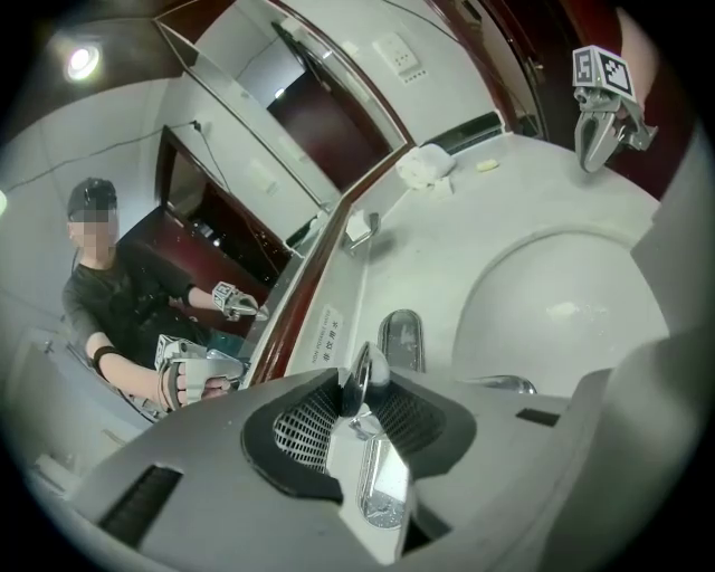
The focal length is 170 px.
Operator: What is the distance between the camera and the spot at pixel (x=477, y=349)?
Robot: The spot at pixel (x=477, y=349) sits about 0.156 meters away.
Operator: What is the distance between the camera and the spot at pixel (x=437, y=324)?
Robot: The spot at pixel (x=437, y=324) sits about 0.204 meters away.
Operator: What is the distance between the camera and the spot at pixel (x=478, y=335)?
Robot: The spot at pixel (x=478, y=335) sits about 0.164 meters away.
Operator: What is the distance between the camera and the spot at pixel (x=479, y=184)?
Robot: The spot at pixel (x=479, y=184) sits about 0.314 meters away.
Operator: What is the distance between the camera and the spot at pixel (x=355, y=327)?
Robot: The spot at pixel (x=355, y=327) sits about 0.287 meters away.
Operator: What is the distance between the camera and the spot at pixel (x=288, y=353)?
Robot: The spot at pixel (x=288, y=353) sits about 0.178 meters away.
